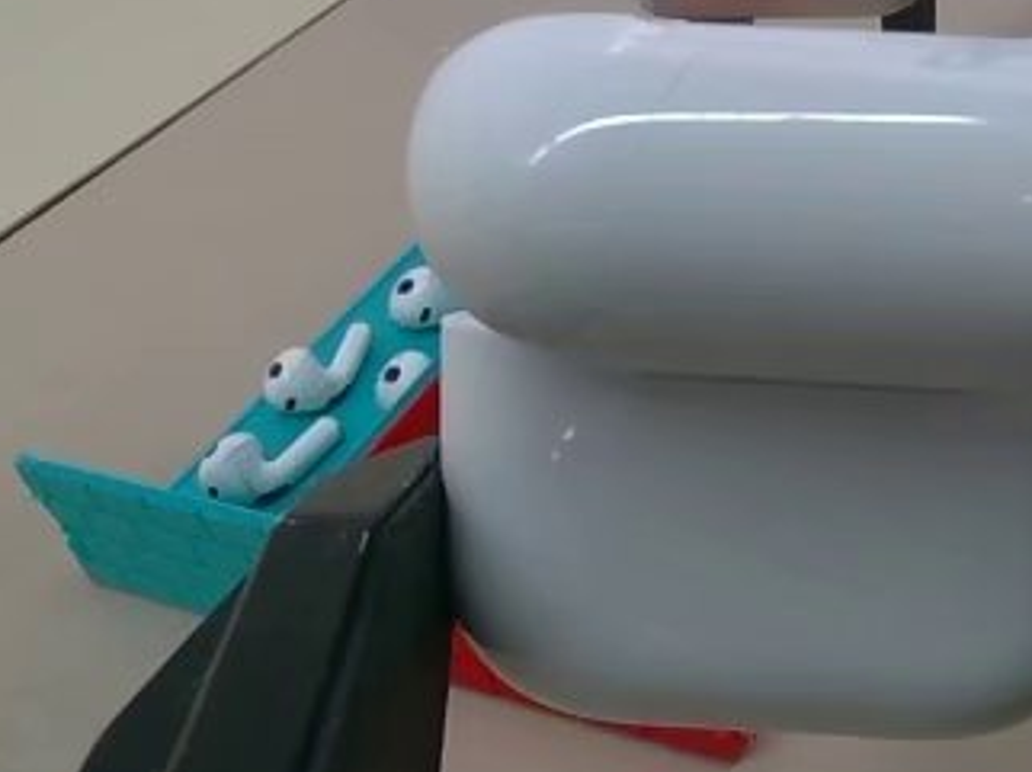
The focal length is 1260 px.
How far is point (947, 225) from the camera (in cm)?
7.1
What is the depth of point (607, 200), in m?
0.072
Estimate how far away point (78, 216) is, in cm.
39.4
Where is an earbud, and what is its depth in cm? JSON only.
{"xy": [302, 386], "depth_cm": 27.7}
